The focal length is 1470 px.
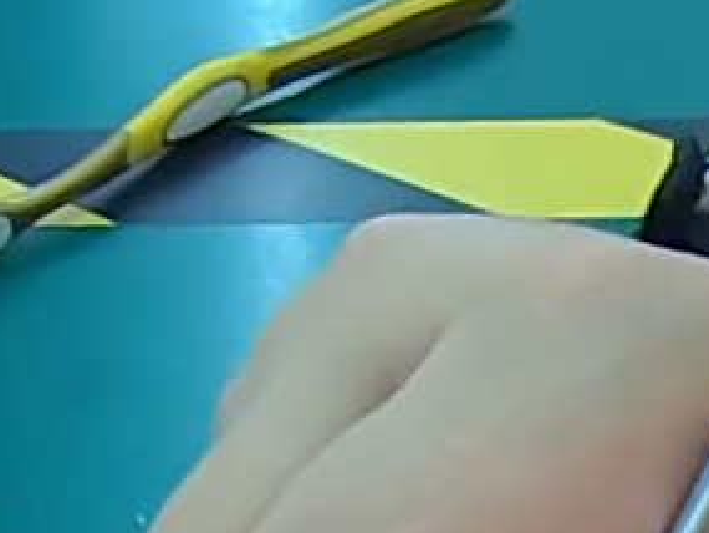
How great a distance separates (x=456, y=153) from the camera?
0.32 metres

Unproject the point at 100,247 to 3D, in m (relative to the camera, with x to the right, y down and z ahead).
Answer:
(-0.051, -0.004, 0.293)

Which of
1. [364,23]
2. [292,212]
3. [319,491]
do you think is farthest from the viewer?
[364,23]

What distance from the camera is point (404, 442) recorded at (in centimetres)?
11.3

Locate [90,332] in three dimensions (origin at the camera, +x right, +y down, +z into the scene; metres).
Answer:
(-0.049, 0.012, 0.270)

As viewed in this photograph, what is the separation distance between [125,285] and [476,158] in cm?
8.6

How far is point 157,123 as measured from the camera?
312 mm

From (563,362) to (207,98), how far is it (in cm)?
21.7

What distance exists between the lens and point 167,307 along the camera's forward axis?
275mm

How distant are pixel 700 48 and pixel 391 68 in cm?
40.1

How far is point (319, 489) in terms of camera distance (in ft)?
0.37

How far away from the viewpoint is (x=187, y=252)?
0.960ft

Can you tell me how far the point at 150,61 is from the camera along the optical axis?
0.69 meters

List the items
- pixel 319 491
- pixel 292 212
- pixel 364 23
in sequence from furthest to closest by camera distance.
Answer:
pixel 364 23 → pixel 292 212 → pixel 319 491

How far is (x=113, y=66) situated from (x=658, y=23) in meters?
0.26

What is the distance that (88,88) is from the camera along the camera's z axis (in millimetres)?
690

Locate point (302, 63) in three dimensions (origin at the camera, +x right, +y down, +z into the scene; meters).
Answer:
(-0.012, -0.046, 0.338)

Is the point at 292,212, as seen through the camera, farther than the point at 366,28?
No

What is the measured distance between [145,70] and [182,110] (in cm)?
38.6

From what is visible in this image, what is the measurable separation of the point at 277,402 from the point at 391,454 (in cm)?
2.2

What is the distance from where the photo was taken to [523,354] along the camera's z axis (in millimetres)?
117
